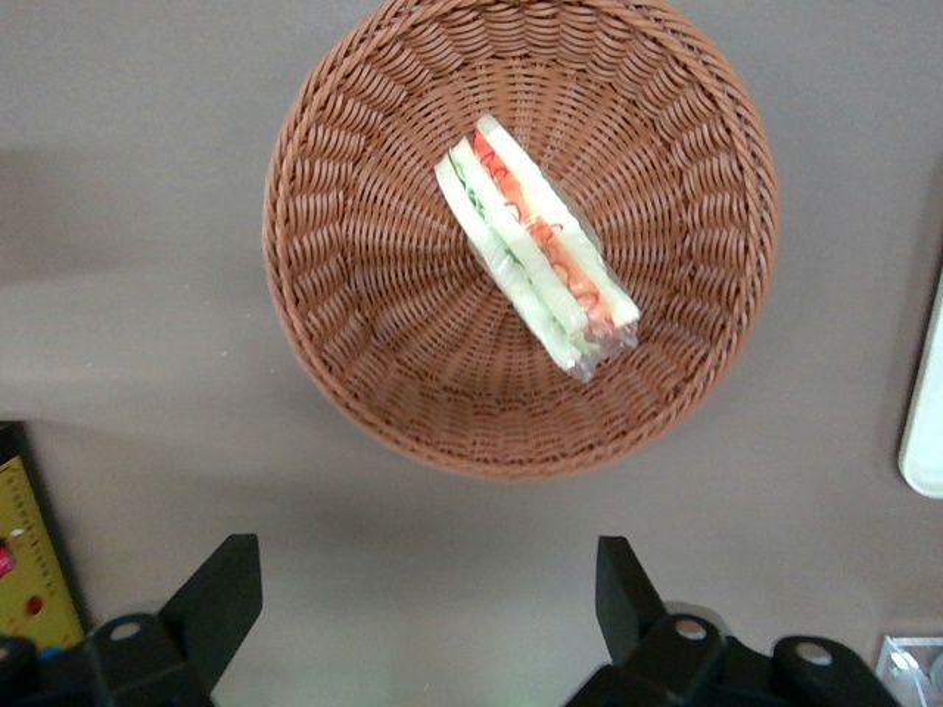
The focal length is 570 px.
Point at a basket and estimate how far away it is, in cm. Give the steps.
Pixel: (610, 89)
Edges: (264, 239), (775, 239)
Apparent size = 775 − 264 = 511 px
True size ≈ 29.0 cm
Distance = focal length × true size ÷ apparent size = 570 × 29.0 ÷ 511 = 32.3 cm
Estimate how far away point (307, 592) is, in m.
0.493
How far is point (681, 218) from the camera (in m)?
0.357
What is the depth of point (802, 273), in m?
0.381
